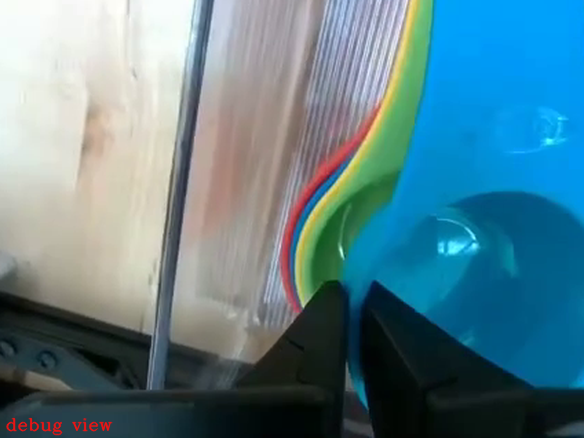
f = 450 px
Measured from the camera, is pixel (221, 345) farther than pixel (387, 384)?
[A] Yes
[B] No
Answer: A
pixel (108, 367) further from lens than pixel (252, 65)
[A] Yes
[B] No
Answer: A
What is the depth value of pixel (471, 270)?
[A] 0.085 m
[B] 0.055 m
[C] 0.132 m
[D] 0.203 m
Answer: C
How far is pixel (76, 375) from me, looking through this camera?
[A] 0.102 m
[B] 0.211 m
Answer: B
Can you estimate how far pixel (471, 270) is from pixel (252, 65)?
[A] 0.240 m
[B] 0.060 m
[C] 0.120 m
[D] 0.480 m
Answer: C
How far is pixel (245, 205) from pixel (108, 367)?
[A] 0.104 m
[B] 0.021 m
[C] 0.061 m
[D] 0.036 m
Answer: A
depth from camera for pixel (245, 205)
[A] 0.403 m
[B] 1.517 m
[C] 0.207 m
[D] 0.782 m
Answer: C
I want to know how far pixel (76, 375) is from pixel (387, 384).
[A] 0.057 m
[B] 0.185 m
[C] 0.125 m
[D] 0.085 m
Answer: B
